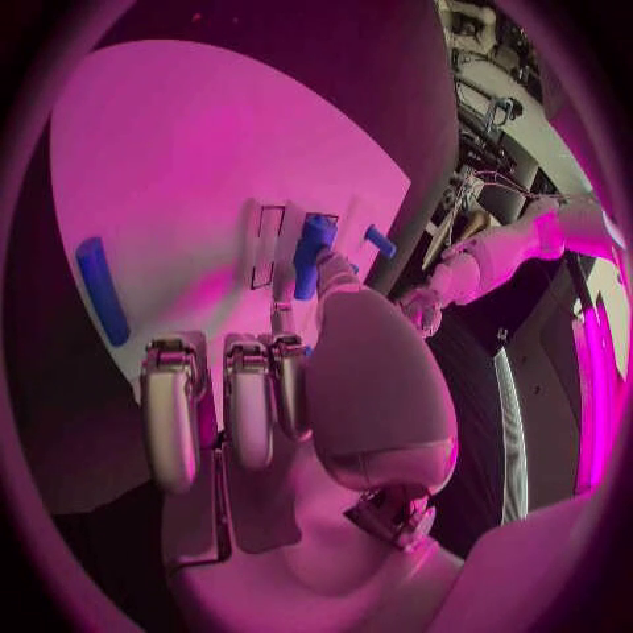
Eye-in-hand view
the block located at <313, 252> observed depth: 13.7 cm.
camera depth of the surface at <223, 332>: 15.4 cm.
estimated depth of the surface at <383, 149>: 16.0 cm.
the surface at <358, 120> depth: 11.7 cm.
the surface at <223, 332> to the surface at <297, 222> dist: 10.3 cm.
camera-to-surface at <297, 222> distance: 12.6 cm.
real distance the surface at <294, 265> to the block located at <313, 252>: 2.1 cm.
